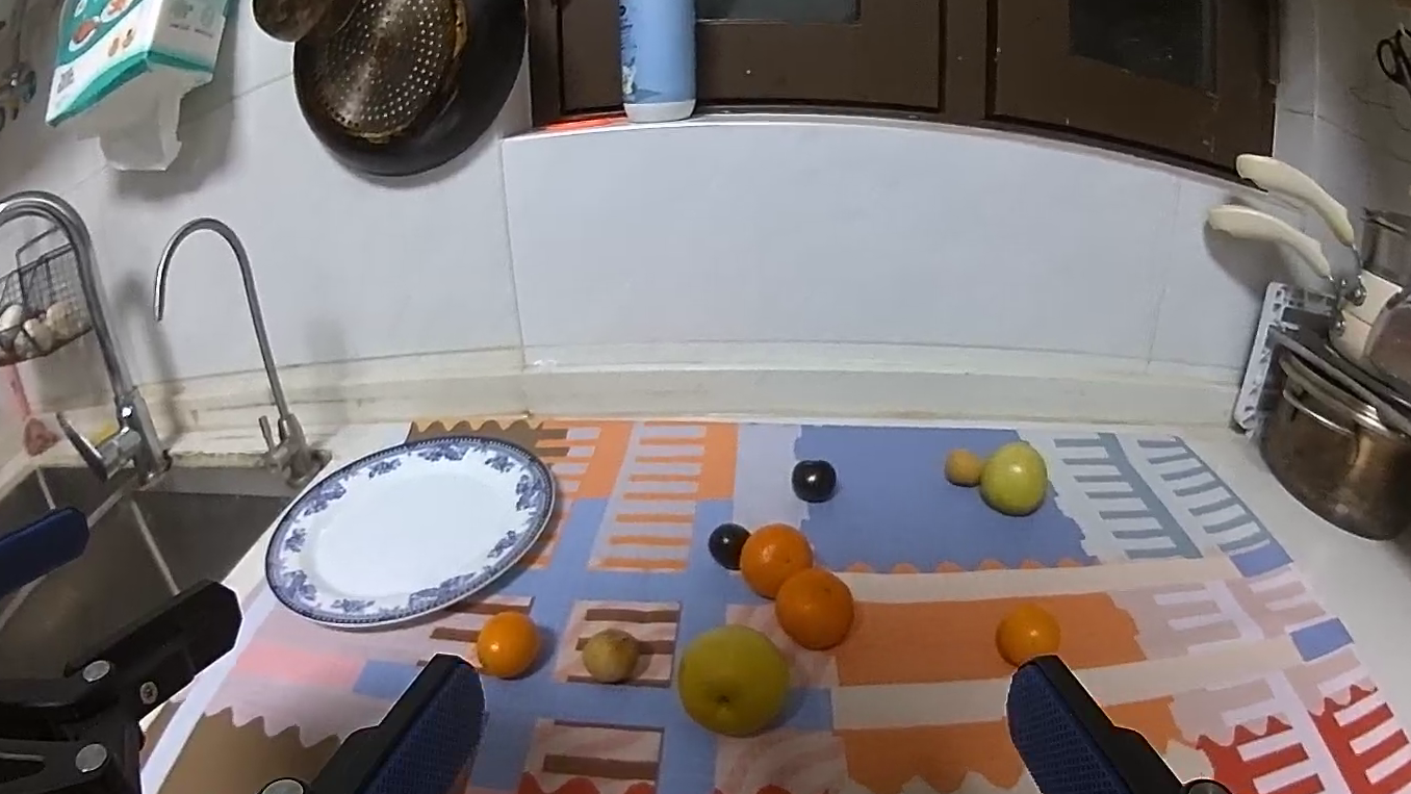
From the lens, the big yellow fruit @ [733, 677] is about 26.1 cm away.
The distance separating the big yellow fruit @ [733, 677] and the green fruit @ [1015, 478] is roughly 25.3 cm.
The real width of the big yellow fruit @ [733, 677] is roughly 5.0 cm.
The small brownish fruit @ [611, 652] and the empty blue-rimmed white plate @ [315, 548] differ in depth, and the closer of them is the small brownish fruit.
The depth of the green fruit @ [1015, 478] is 40.9 cm.
